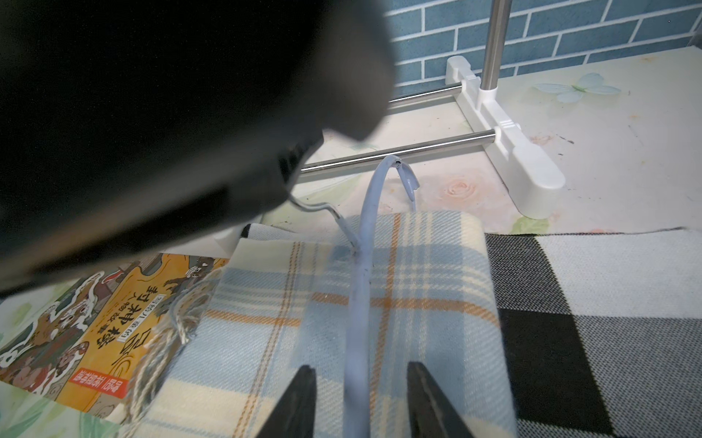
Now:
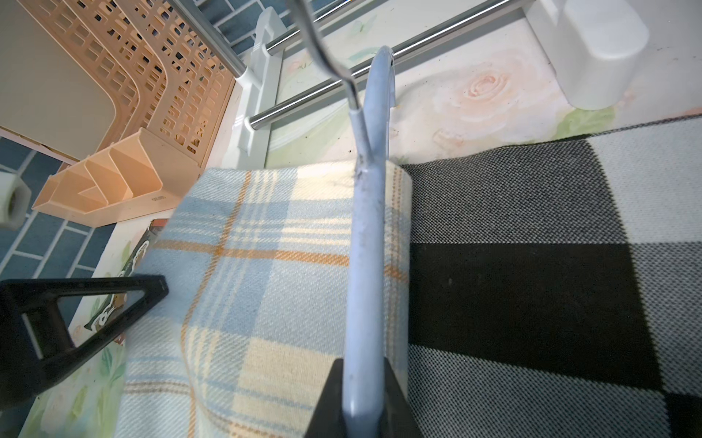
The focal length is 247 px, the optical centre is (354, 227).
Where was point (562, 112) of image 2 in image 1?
[515, 217]
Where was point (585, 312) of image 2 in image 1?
[551, 367]
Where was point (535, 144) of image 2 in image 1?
[499, 235]
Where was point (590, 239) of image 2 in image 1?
[546, 310]
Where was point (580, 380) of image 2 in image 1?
[554, 427]
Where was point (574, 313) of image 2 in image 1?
[543, 368]
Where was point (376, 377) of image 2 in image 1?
moved
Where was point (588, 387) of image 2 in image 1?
[561, 433]
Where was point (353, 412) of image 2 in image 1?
moved
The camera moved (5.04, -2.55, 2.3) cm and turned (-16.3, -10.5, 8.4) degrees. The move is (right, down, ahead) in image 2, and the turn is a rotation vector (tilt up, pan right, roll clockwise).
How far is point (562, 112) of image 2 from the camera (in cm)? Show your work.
In image 1: (515, 217)
Lens distortion: small, but non-square pixels can throw off triangulation
Depth by eye ~ 20.6 cm
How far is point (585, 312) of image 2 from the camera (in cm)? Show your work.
In image 1: (551, 367)
Lens distortion: small, but non-square pixels can throw off triangulation
Depth by eye ~ 14.9 cm
